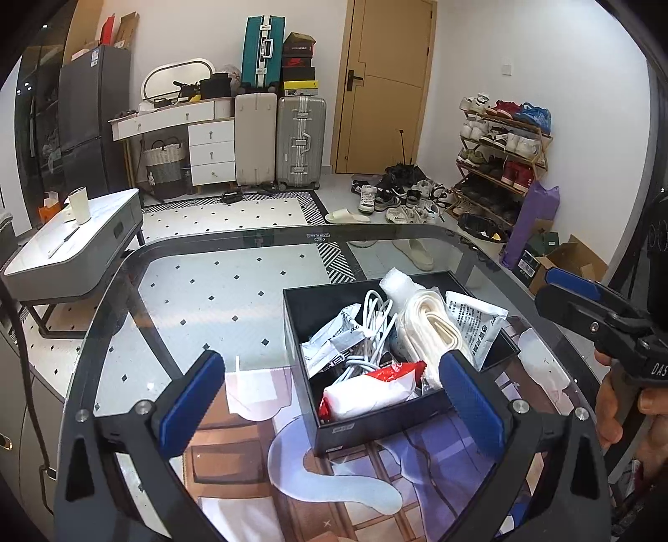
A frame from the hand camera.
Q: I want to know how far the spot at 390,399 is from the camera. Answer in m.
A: 0.13
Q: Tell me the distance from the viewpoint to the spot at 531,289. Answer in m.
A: 1.11
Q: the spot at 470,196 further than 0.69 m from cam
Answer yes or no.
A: Yes
